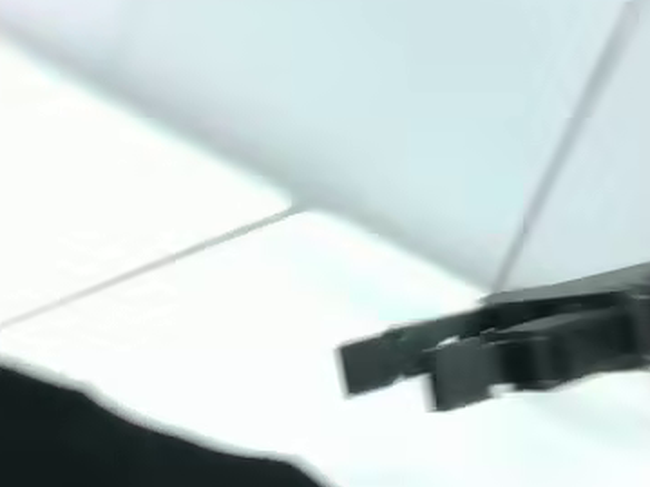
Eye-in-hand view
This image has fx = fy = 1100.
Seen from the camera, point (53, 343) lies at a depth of 542 mm.
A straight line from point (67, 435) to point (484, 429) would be 255 mm long.
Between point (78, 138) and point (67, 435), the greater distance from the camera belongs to point (78, 138).
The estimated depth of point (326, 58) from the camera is 857 mm.
